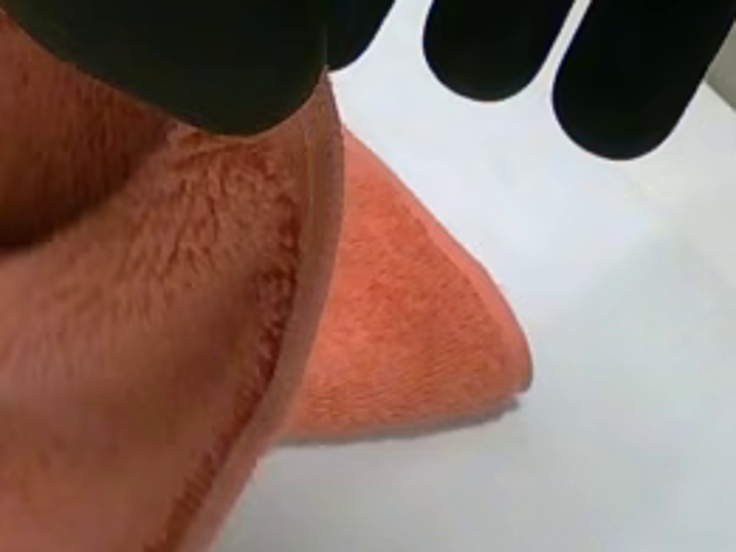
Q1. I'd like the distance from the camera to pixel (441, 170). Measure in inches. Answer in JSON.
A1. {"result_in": 18.8}

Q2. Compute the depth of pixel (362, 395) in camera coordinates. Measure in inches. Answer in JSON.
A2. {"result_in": 14.2}

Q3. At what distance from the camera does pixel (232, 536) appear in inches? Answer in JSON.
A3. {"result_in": 12.6}

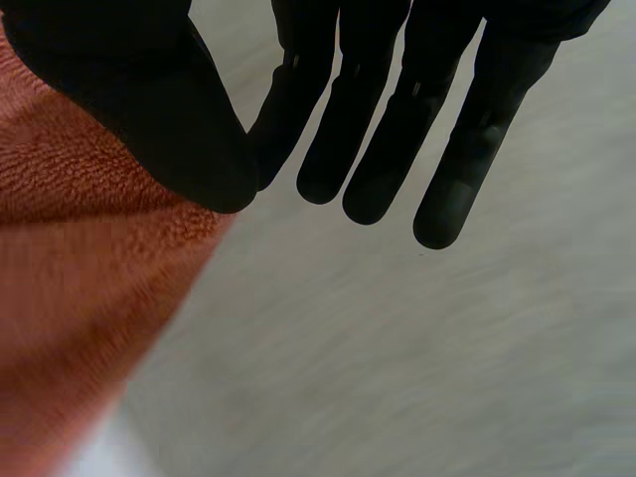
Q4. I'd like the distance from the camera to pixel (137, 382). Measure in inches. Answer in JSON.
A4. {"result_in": 20.8}

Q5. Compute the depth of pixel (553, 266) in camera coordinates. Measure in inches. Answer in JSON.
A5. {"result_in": 21.8}

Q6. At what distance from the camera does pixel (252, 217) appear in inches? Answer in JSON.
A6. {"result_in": 21.3}

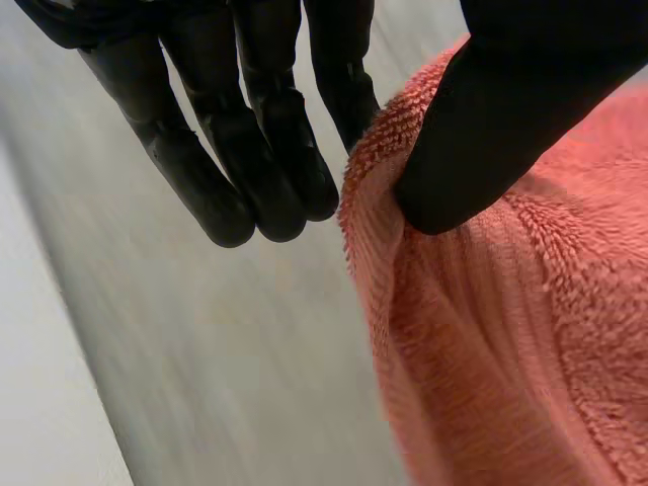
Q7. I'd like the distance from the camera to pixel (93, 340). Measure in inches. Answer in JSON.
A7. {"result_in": 20.1}

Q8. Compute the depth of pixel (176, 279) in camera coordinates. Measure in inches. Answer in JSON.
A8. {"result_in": 20.5}

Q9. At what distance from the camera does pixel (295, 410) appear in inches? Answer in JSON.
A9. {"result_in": 19.5}

